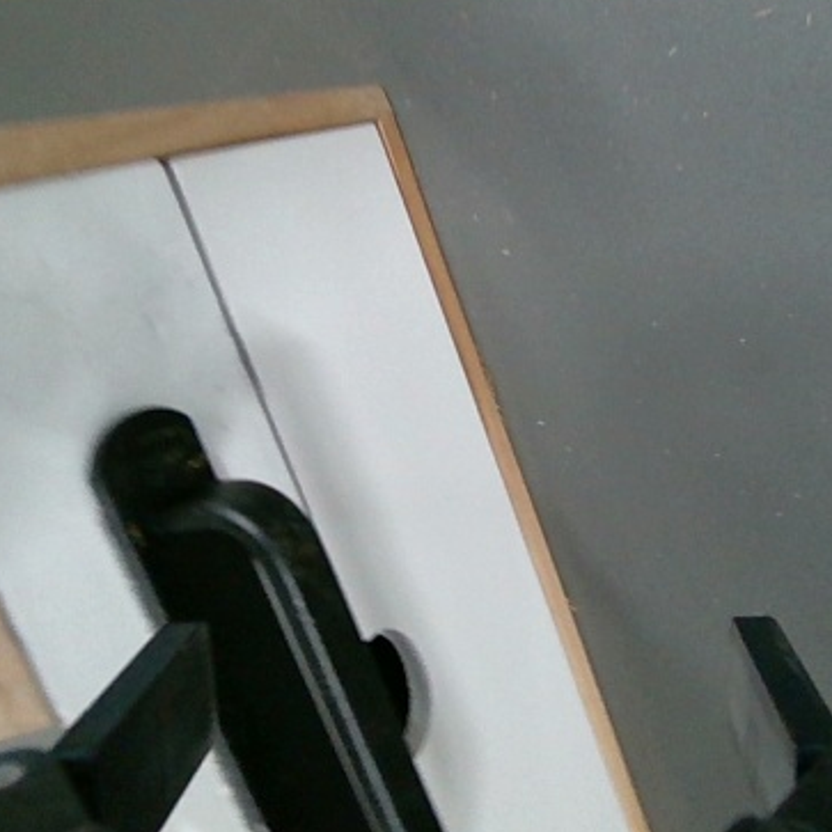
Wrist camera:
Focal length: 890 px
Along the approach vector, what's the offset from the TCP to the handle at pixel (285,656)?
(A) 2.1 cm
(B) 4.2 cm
(A) 2.1 cm
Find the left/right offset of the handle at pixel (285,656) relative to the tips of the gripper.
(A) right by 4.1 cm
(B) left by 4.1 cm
(B) left by 4.1 cm
